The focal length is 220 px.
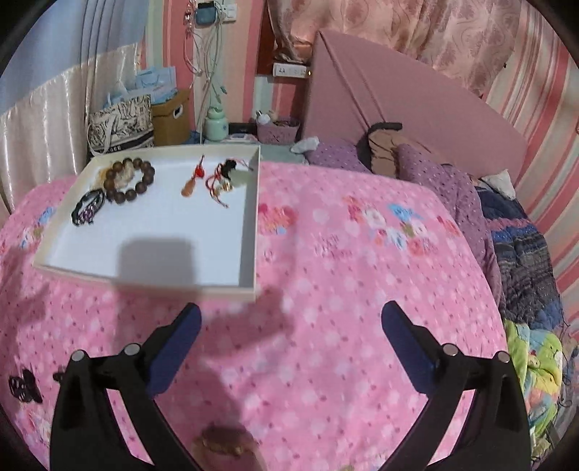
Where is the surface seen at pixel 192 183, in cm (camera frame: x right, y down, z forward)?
(-14.3, -7.9, 29.7)

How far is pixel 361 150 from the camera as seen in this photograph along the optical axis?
3.037 feet

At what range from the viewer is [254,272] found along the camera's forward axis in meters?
0.198

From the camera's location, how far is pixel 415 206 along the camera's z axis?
349mm

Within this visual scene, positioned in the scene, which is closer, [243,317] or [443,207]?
[243,317]

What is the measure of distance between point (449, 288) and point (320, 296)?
196mm

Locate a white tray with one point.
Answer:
(251, 231)

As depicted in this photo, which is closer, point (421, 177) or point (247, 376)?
point (247, 376)

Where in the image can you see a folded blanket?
[521, 261]

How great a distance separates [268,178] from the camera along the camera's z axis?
1.076ft

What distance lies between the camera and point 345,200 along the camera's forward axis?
1.033 ft

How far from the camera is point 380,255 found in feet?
0.861

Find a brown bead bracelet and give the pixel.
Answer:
(129,179)

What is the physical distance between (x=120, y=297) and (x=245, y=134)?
97.7 centimetres

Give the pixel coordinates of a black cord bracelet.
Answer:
(86, 206)

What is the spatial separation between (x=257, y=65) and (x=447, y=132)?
3.470 feet

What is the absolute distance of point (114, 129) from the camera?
497 mm

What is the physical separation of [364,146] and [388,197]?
0.695 metres

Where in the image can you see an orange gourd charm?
(190,184)

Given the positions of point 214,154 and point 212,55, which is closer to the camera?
point 214,154

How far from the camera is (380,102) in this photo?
0.819 m

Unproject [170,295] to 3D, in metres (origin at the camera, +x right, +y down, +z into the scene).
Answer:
(-0.117, 0.057, 0.192)
